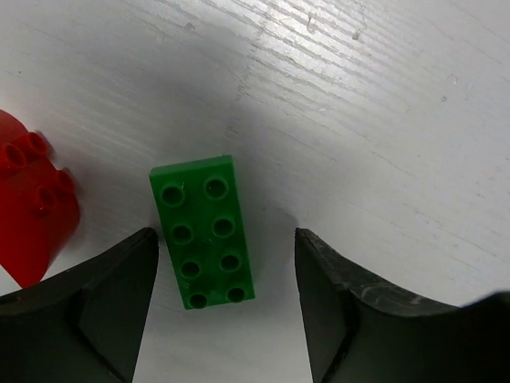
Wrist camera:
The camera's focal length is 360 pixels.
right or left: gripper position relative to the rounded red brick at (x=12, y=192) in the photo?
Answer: right
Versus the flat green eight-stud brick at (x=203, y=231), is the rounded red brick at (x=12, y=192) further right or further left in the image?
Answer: left
